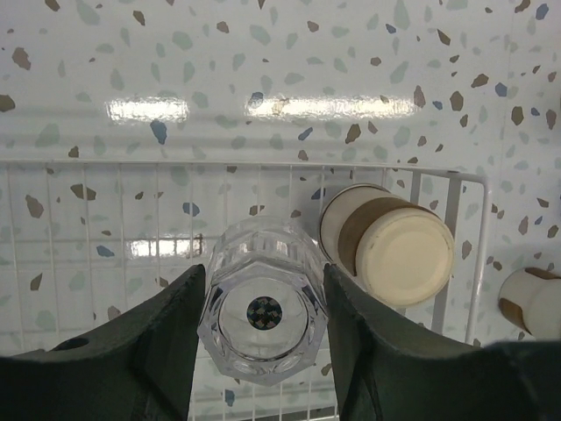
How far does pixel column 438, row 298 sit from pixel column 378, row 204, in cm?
8.9
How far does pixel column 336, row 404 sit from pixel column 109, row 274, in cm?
27.5
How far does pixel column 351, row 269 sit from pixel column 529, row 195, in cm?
27.0
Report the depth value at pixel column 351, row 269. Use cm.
22.1
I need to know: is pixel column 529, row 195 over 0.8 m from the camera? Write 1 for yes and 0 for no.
0
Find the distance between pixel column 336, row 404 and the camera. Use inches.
14.8
